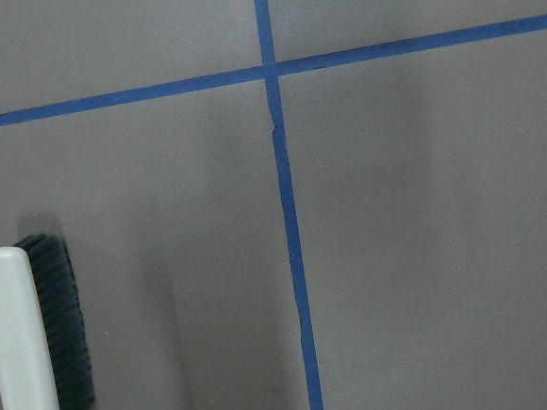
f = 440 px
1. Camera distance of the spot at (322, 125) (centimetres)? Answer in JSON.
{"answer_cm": 32.8}
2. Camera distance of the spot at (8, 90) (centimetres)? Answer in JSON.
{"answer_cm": 35.8}
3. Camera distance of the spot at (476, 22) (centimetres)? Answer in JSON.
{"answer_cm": 31.4}
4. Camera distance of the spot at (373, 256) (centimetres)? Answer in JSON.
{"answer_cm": 32.5}
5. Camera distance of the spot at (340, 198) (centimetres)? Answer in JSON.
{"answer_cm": 32.8}
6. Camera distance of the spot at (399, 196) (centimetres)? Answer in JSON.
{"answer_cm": 32.2}
